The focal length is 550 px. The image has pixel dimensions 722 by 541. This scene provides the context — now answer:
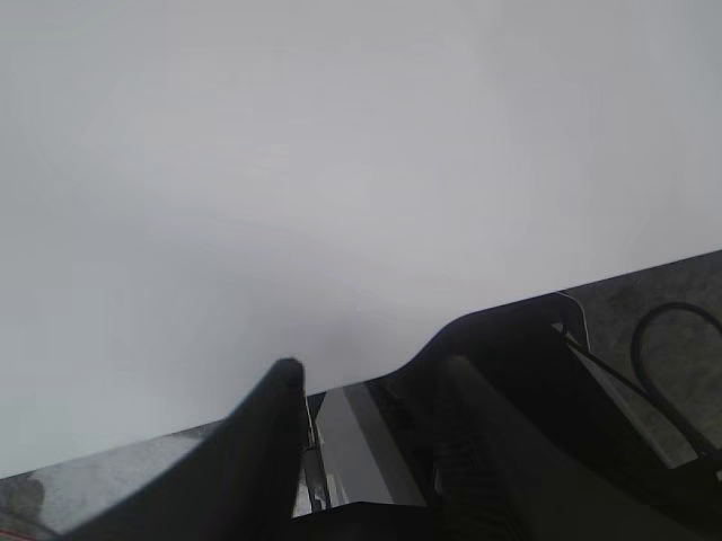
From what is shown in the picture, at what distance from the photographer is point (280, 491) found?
96mm

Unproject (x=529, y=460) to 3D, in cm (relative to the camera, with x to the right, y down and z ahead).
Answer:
(2.4, 3.0, 7.9)

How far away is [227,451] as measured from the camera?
0.082 metres

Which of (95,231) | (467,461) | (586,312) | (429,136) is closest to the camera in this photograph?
(467,461)

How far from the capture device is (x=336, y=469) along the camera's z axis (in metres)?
0.861

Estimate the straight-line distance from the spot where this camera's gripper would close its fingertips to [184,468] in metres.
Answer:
0.050

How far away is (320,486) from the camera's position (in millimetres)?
1028

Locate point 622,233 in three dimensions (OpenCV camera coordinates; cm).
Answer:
(16.4, -1.2, 35.3)

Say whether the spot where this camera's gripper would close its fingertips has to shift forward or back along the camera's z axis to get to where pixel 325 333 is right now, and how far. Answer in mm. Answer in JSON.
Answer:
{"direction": "forward", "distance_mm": 204}

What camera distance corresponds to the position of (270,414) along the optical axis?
0.093 metres

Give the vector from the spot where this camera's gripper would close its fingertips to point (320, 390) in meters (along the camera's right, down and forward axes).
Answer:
(-0.026, 0.050, 0.207)

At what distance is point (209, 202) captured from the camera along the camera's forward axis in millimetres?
308

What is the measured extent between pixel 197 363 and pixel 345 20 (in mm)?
209

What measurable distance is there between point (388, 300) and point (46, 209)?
19.2cm

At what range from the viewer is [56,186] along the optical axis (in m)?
0.295

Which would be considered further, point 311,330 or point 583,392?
point 583,392

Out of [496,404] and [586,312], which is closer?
[496,404]

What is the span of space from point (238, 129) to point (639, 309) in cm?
119.8

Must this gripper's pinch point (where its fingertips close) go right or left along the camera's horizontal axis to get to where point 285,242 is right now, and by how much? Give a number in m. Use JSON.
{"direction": "left", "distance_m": 0.046}

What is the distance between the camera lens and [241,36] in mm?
304

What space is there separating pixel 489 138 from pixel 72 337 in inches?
10.23

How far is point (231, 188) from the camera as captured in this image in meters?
0.310

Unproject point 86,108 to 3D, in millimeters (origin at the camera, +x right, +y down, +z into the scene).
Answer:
(-145, -76, 294)

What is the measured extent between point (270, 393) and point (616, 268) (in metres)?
0.311

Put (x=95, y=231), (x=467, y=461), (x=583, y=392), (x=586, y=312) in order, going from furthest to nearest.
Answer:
(x=586, y=312) → (x=583, y=392) → (x=95, y=231) → (x=467, y=461)

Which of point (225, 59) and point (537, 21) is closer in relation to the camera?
point (225, 59)

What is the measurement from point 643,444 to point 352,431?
40.1 cm
